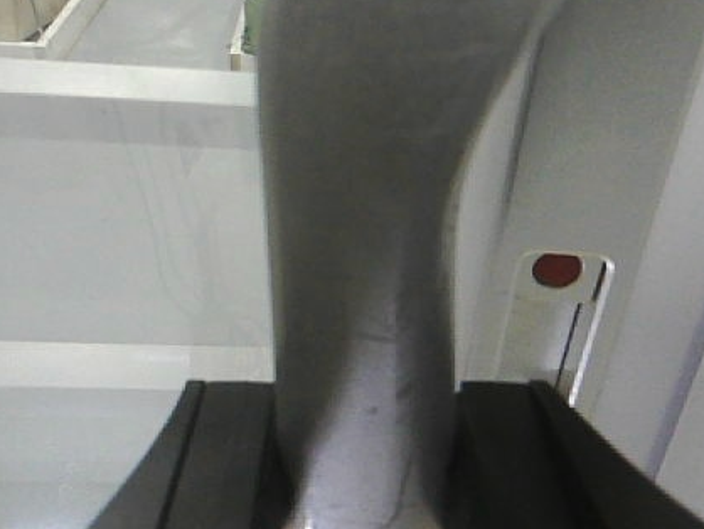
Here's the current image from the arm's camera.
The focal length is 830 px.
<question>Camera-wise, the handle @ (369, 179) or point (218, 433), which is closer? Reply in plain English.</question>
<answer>The handle @ (369, 179) is nearer.</answer>
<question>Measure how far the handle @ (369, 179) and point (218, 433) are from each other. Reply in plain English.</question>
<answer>4.1 cm</answer>
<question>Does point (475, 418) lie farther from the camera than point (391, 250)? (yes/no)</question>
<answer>Yes</answer>
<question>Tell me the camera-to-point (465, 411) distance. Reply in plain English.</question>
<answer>About 10.2 cm.</answer>
